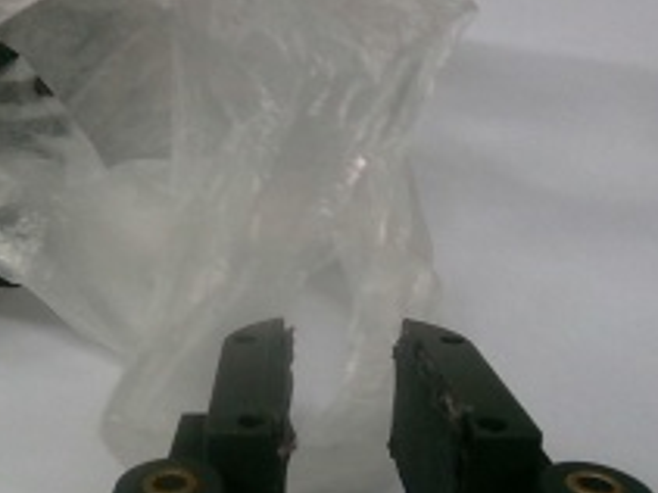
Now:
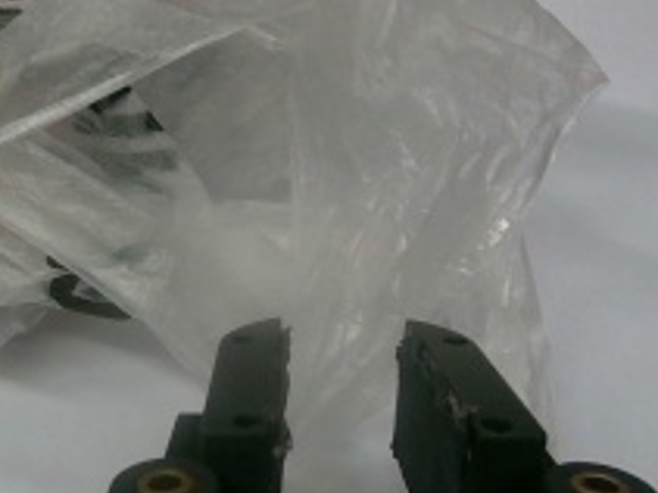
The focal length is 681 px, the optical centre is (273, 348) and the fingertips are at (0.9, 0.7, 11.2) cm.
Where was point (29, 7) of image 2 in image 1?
out of view
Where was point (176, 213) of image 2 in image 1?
[67, 178]
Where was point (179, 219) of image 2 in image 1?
[70, 184]
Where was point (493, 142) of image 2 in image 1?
[344, 77]
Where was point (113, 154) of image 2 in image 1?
[3, 122]
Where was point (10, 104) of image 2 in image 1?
out of view
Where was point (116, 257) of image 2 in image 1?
out of view
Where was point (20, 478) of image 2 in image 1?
out of view
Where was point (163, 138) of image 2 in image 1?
[54, 104]
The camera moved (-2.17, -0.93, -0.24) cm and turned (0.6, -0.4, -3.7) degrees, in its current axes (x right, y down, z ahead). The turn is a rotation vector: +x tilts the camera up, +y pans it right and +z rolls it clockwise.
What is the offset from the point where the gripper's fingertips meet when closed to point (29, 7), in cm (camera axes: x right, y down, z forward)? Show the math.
In image 1: out of view, so can't triangulate
Depth by eye: about 13.3 cm
Right of the camera = (x - centre x) * depth / focal length = (29 - 273) * 13.3 / 681 = -4.8 cm
Down from the camera = (y - centre y) * depth / focal length = (7 - 348) * 13.3 / 681 = -6.7 cm
Offset = (right, down, depth) - fingertips = (-4.8, -6.7, 13.3) - (0.9, 0.7, 11.2) = (-5.7, -7.4, 2.1) cm
Between the fingers? no
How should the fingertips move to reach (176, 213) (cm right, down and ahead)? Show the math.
In image 1: (67, 178)
Lens distortion: small
With the camera's turn undone = (67, 178) rotated by (-0.6, 0.4, 3.7) degrees = (84, 173)
Parallax in x = 84 - 176 = -92 px
Pixels from centre = 84 - 273 = -189 px
Depth = (focal length * move right - pixels from centre * move ahead) / parallax = (681 * (-2.17) - (-189) * (-0.24)) / (-92) = (-1477.77 - 45.36) / (-92) = -1523.13 / (-92) = 16.6 cm
Right of the camera = (x - centre x) * depth / focal length = (176 - 273) * 16.6 / 681 = -2.4 cm
Down from the camera = (y - centre y) * depth / focal length = (213 - 348) * 16.6 / 681 = -3.3 cm
Offset = (right, down, depth) - fingertips = (-2.4, -3.3, 16.6) - (0.9, 0.7, 11.2) = (-3.3, -4.0, 5.4) cm
Between the fingers? no
